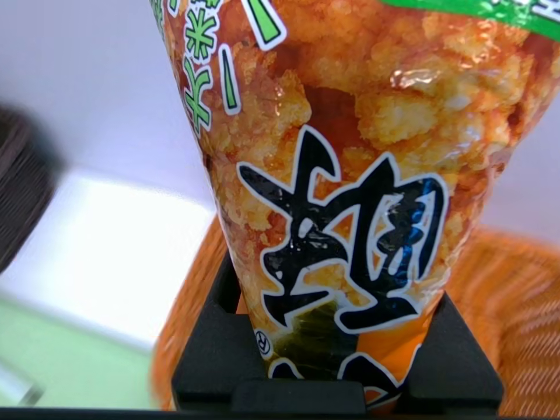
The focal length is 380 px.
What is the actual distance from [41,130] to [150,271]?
19.2 centimetres

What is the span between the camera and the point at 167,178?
405mm

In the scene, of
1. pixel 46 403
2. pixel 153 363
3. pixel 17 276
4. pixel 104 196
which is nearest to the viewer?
pixel 153 363

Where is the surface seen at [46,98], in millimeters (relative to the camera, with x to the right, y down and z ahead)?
(-213, -102, 343)

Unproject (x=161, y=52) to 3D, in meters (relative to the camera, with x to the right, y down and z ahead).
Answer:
(-0.080, -0.107, 0.257)

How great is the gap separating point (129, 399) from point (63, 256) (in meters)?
0.18

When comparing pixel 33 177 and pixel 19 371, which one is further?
pixel 33 177

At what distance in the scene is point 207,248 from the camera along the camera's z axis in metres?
0.31

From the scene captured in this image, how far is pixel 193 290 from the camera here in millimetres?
293

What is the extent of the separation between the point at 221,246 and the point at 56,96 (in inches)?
7.93

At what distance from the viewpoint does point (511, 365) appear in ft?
1.00

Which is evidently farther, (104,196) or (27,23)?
(104,196)

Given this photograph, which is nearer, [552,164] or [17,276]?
[552,164]

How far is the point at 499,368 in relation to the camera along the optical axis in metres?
0.32

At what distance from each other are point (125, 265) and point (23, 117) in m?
0.18

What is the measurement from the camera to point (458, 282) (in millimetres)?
330

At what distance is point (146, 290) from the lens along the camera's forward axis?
1.261 feet

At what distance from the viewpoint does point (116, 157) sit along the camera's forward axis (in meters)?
0.40

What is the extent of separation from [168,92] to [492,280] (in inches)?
11.99

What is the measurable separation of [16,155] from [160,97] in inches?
6.94

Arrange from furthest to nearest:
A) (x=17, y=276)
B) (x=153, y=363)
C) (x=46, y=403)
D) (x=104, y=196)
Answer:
(x=104, y=196) > (x=17, y=276) > (x=46, y=403) > (x=153, y=363)

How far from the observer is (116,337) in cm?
36.1

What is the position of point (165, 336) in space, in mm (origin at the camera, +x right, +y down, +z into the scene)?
(-83, 92, 274)
